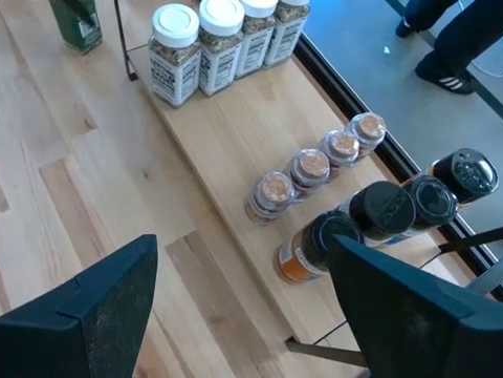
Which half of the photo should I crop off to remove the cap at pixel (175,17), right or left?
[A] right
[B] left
[B] left

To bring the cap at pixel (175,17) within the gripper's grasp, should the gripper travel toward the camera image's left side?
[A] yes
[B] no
[A] yes

